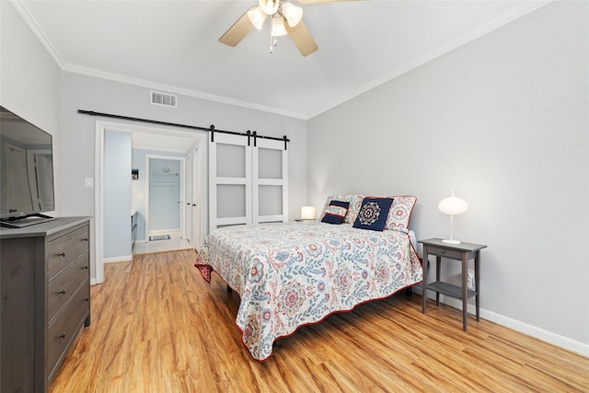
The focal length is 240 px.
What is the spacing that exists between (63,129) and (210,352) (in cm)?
310

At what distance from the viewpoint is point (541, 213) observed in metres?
1.87

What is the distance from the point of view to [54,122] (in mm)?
2646

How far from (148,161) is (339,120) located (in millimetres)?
4809

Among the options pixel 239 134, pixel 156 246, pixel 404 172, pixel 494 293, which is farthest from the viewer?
pixel 156 246

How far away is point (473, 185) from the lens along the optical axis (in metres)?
2.26

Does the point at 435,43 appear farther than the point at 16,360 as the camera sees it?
Yes

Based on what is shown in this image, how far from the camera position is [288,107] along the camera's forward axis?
4.20 metres

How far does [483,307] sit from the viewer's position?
85.7 inches

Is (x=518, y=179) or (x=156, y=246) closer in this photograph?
(x=518, y=179)

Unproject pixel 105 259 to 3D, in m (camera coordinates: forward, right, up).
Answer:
(3.93, -3.13, -1.03)

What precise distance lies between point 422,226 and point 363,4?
7.33 feet

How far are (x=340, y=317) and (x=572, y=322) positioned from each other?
167 centimetres

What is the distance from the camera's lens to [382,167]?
124 inches

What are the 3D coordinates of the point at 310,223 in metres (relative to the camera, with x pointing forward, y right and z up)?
(3.22, 0.22, -0.36)

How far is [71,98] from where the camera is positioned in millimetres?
2877

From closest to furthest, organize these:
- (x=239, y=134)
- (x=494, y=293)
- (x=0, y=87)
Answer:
(x=0, y=87) → (x=494, y=293) → (x=239, y=134)

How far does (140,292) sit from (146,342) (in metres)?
1.14

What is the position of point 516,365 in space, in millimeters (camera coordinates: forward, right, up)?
(1555, 1454, -1107)

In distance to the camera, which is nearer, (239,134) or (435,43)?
(435,43)

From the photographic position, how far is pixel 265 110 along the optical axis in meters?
4.20

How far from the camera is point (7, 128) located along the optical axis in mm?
1288

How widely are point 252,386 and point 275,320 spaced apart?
36 cm
